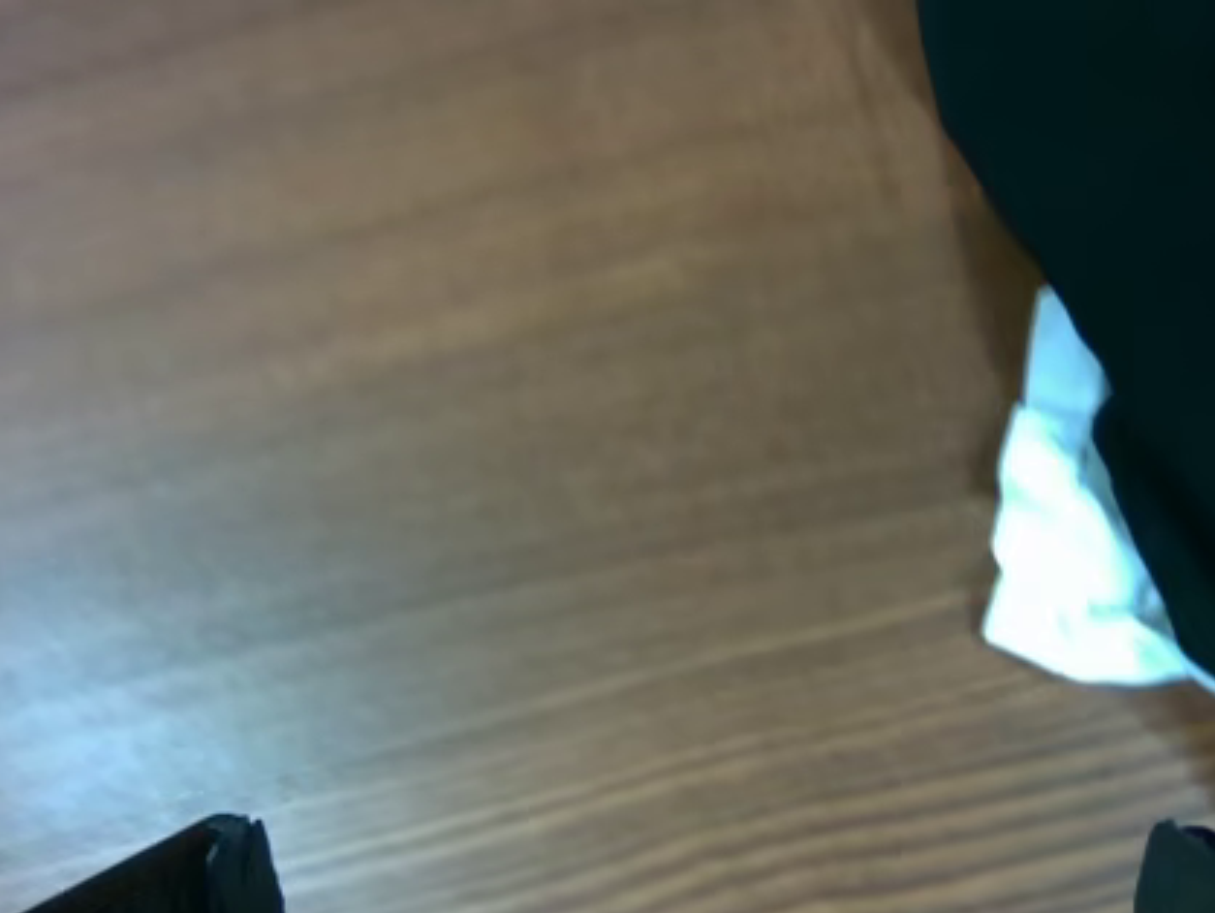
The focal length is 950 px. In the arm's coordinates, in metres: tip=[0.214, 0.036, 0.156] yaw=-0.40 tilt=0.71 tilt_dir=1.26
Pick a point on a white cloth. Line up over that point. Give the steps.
White cloth: at (1079, 612)
Going straight down, the gripper lands at: (757, 820)
Offset right in the picture ~ 0.088 m
Offset up in the picture ~ 0.056 m
Picture right, in the arm's axes = (cos(yaw), sin(yaw)) = (cos(-0.40), sin(-0.40)) = (0.921, -0.389)
Picture up, in the arm's axes = (-sin(yaw), cos(yaw)) = (0.389, 0.921)
Move = offset right * picture right + offset up * picture up = 0.088 * (0.921, -0.389) + 0.056 * (0.389, 0.921) = (0.103, 0.017) m
Goal = tip + move = (0.214, 0.036) + (0.103, 0.017) = (0.317, 0.053) m
Distance to move = sqrt(0.103**2 + 0.017**2) = 0.104 m
Lined up to begin with (within 0.02 m)? 0.104 >= 0.02, so no
